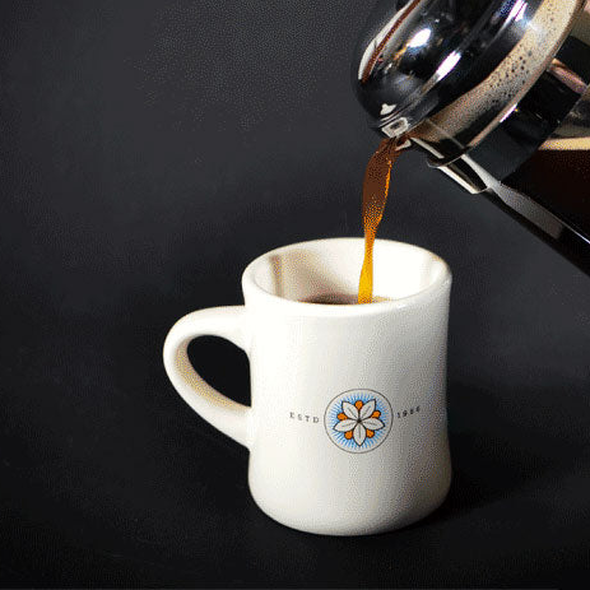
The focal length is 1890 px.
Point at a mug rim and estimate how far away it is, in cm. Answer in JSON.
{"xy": [344, 306], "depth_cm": 74.3}
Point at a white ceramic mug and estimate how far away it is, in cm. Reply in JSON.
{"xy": [333, 385], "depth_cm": 75.1}
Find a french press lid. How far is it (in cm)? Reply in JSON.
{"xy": [441, 14], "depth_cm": 69.4}
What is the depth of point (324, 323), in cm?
74.3
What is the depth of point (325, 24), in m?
1.041
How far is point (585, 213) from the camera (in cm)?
74.0
